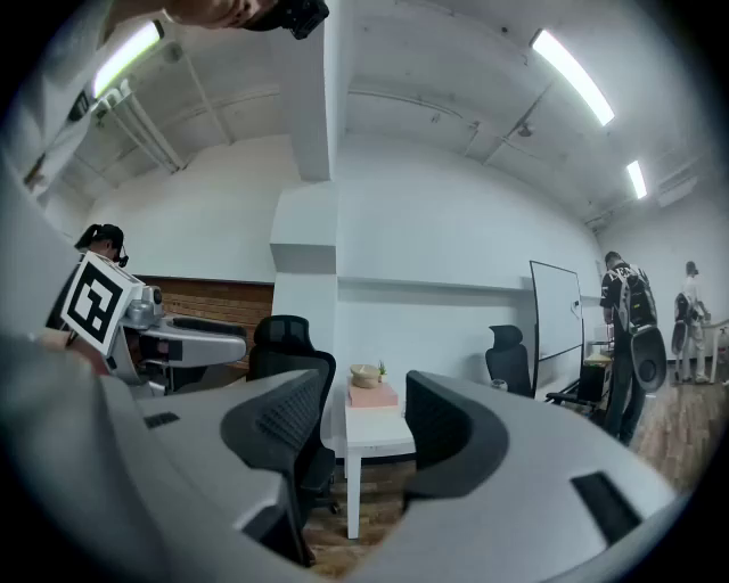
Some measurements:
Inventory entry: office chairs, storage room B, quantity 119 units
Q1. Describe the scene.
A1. A wide fisheye view shows a white-walled room with a wood-look floor, black office chairs and a small white table holding a pink flat item, a bowl and a bit of greenery. People stand at the left and right, and a whiteboard is on the right side. Large grey gripper jaws with black pads fill the foreground.

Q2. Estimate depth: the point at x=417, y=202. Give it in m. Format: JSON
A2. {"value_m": 1.30}

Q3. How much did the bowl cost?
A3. The photo doesn't show what the bowl cost, so I can't tell.

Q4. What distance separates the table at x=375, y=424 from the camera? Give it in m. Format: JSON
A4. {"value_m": 0.59}

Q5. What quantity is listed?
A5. 119 units

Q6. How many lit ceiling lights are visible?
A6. Three lit ceiling lights are visible.

